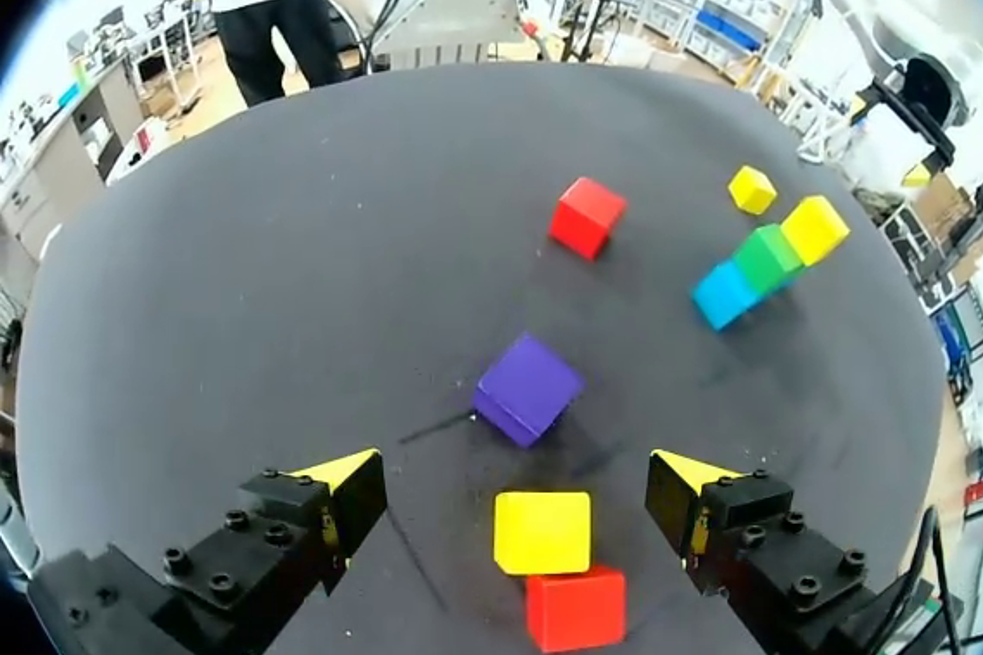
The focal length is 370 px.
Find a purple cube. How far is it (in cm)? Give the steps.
Position in the image: (527, 386)
Opposite edges: (494, 363), (557, 418)
Span in pixels = √((557 - 494)² + (418 - 363)²) = 84 px
Physical span ≈ 3.0 cm
Depth = focal length · physical span / span in pixels = 370 · 3.0 / 84 = 13.2 cm
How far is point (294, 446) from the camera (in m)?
0.127
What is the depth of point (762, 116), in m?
0.459
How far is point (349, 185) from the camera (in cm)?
19.8
